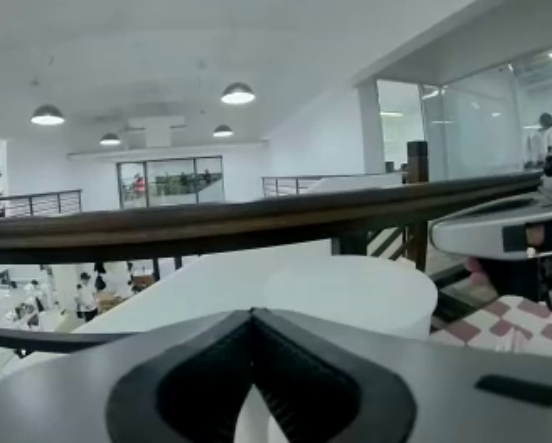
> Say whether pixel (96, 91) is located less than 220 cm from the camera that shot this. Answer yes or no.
No.
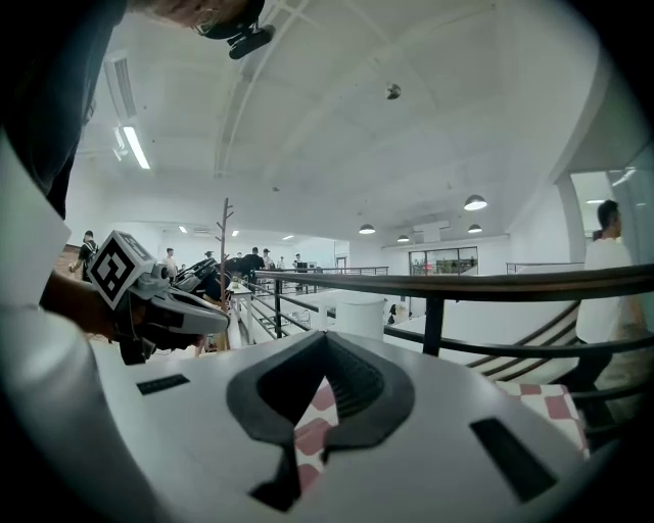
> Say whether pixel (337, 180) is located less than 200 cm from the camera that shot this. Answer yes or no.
No.
